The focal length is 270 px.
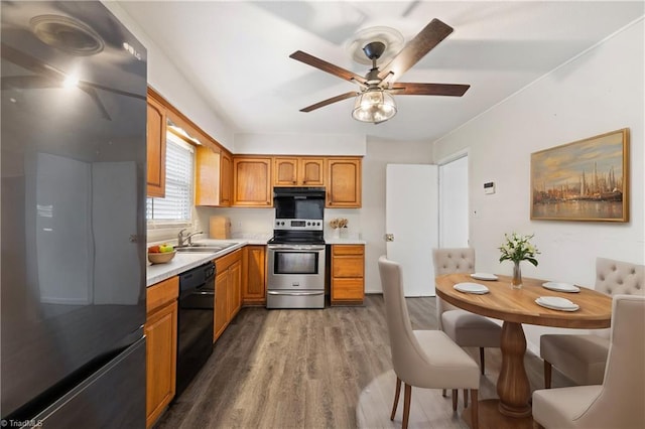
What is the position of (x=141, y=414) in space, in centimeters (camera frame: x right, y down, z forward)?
(-70, 78, 106)

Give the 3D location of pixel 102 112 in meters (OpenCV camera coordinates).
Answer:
(-0.67, -0.31, 0.83)

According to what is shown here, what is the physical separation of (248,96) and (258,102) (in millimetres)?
163

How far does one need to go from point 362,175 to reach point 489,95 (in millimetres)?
2072

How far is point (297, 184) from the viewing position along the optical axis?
418 centimetres

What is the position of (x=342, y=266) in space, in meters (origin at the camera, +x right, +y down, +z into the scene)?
(0.28, 0.74, 3.89)

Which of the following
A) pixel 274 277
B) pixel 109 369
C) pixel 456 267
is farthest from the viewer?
pixel 274 277

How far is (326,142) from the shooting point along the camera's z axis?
4176mm

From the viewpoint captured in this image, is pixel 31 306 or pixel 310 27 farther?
pixel 310 27

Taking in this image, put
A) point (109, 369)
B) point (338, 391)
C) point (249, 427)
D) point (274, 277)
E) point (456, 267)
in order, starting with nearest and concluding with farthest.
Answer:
point (109, 369) < point (249, 427) < point (338, 391) < point (456, 267) < point (274, 277)

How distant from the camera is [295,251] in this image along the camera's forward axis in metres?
3.73

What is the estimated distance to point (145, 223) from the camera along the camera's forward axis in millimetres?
1091

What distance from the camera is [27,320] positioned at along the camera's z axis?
628 millimetres

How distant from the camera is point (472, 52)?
2.04m

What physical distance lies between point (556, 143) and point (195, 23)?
9.53 feet

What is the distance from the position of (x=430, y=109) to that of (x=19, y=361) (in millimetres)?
3546

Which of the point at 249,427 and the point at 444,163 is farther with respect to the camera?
the point at 444,163

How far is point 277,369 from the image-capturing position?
2.28 m

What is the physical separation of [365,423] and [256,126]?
3494 millimetres

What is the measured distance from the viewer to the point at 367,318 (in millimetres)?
3436

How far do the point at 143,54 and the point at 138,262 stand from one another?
0.79 meters

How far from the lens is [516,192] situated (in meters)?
2.74

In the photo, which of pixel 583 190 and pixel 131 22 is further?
pixel 583 190
